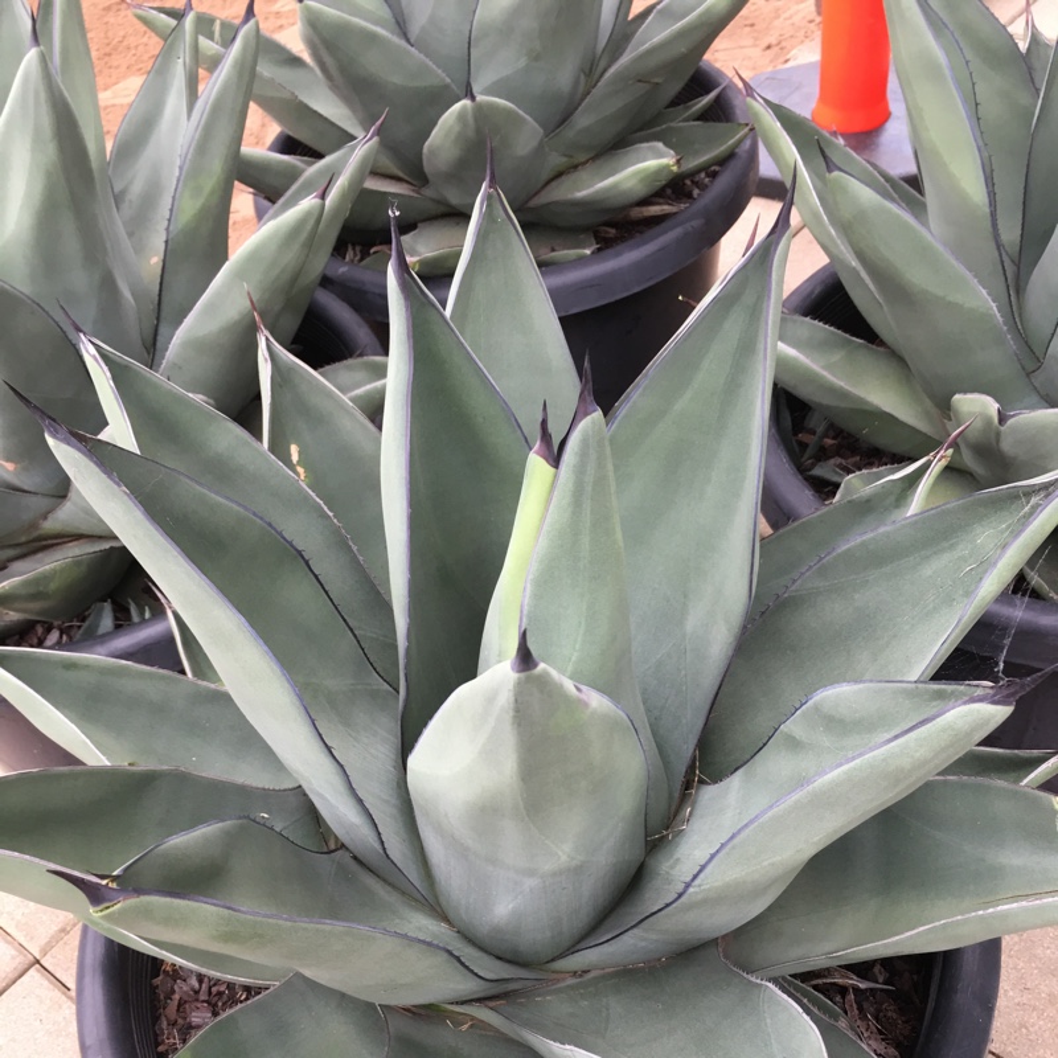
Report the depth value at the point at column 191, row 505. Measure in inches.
The camera is separated from the point at column 191, row 505 by 25.5 inches.
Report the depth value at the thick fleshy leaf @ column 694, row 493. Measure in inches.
The camera is separated from the thick fleshy leaf @ column 694, row 493 by 27.1 inches.
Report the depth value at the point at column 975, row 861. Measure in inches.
The camera is separated from the point at column 975, row 861 by 26.2 inches.
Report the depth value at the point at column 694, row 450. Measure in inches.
The camera is separated from the point at column 694, row 450 by 27.0 inches.
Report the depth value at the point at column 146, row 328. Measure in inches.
The camera is separated from the point at column 146, row 328 by 39.2 inches.
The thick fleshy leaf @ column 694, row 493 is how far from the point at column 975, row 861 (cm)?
From the point at column 975, row 861 to the thick fleshy leaf @ column 694, row 493 it is 17.3 centimetres.
